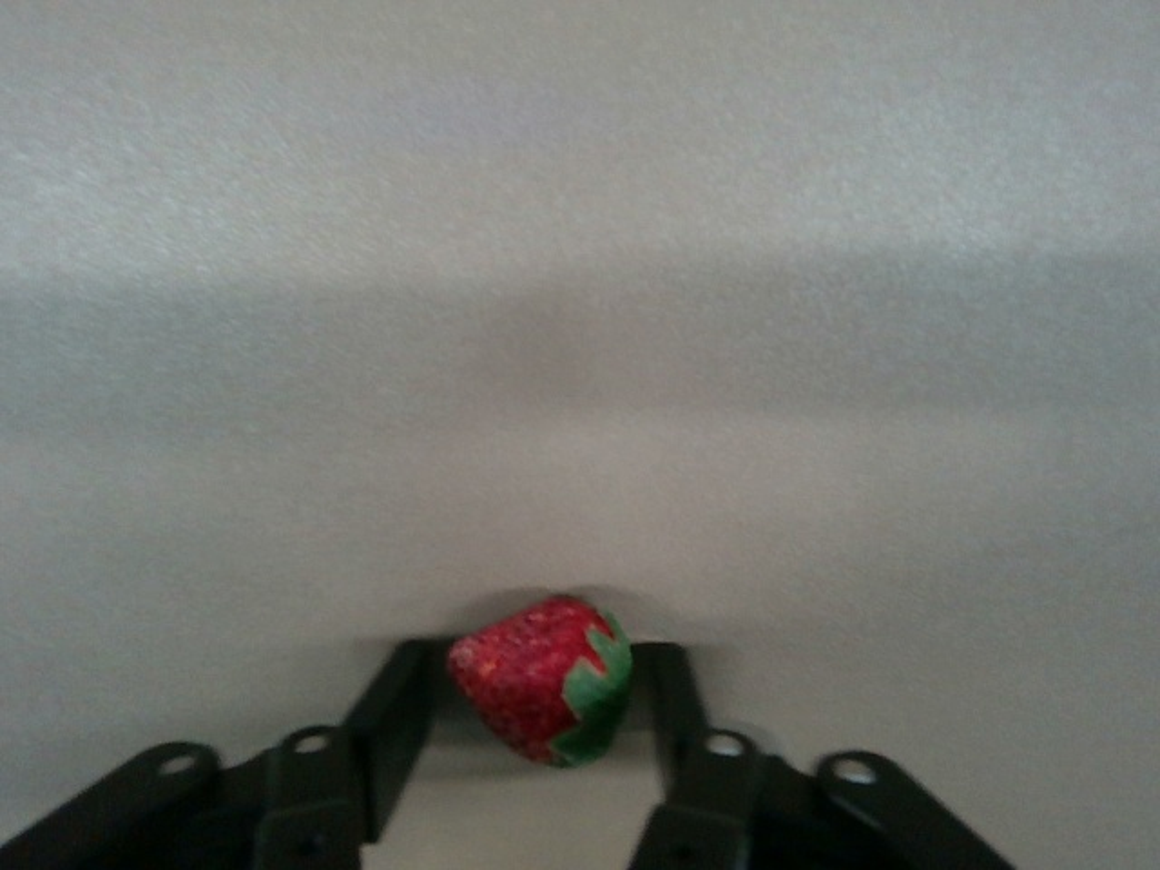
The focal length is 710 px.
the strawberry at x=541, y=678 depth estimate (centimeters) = 13.0
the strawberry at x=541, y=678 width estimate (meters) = 0.032
